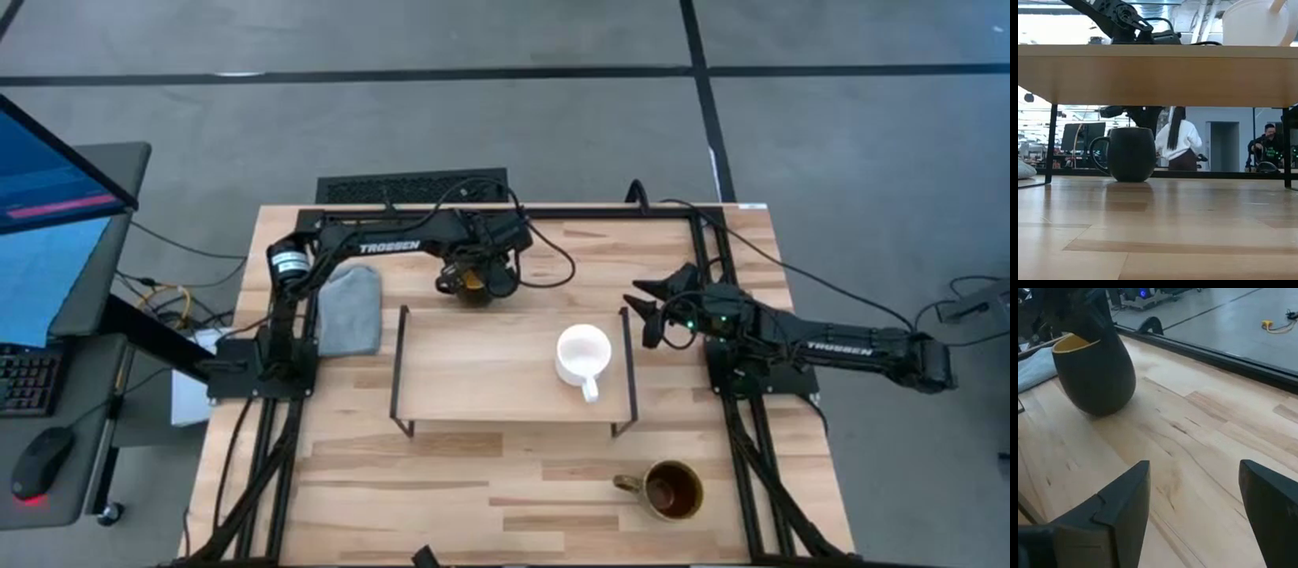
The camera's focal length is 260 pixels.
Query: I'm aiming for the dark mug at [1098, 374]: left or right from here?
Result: left
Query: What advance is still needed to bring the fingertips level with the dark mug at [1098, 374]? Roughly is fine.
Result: 25 cm
